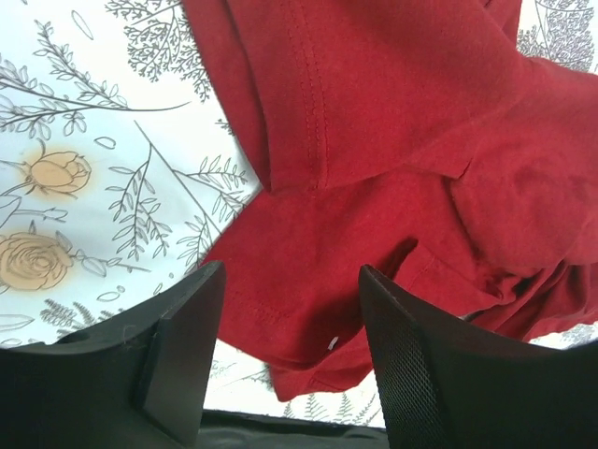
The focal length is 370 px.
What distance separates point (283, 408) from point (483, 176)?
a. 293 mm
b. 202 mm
b
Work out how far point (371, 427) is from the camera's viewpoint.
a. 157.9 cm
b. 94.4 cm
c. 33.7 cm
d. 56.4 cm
c
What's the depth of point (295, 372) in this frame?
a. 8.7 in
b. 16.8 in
a
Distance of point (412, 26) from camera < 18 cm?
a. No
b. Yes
b
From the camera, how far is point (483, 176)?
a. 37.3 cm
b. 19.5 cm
b
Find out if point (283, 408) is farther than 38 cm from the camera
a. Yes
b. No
b
